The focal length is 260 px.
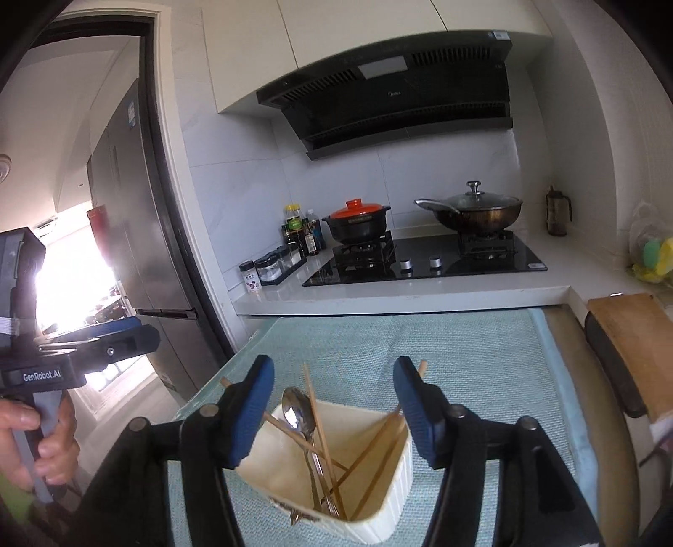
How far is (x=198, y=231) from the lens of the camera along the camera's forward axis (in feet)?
2.46

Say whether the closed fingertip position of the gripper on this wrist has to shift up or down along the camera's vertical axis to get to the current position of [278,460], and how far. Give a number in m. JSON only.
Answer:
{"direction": "down", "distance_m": 0.176}

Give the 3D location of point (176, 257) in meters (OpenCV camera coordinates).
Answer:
(-0.570, -0.124, 0.813)

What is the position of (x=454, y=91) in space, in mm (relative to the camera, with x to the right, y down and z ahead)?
(436, -715, 642)

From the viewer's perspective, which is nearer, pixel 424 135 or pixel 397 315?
pixel 397 315

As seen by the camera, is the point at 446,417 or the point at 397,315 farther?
the point at 397,315

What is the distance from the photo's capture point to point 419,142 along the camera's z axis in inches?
36.08

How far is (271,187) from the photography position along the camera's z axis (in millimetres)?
1118

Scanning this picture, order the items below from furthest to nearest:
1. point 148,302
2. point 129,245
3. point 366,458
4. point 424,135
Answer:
point 148,302, point 129,245, point 424,135, point 366,458

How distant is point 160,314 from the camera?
1.10 metres

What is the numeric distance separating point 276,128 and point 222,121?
1.214 feet

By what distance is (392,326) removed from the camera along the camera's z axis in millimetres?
611

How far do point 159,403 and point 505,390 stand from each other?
307.6cm

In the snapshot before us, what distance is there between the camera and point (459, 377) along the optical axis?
40.7 cm

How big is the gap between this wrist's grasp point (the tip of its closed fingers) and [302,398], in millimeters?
184

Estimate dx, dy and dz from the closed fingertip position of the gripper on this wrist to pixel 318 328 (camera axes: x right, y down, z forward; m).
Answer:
(-0.038, 0.064, 0.559)

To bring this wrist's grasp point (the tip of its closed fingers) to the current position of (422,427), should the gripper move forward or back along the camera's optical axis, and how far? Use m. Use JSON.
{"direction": "back", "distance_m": 0.050}

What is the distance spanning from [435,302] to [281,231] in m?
0.82

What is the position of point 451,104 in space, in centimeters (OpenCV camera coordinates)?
(43.8, -68.7, 68.7)

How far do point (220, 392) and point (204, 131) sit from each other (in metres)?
0.88

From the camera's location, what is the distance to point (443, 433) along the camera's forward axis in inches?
2.83

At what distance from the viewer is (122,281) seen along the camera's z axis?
1.22m

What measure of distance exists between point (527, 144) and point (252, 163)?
1.20m

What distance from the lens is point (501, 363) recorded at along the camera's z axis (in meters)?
0.40

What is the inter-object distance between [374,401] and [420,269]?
0.44 metres

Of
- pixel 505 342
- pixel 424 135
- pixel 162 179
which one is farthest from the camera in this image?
pixel 424 135
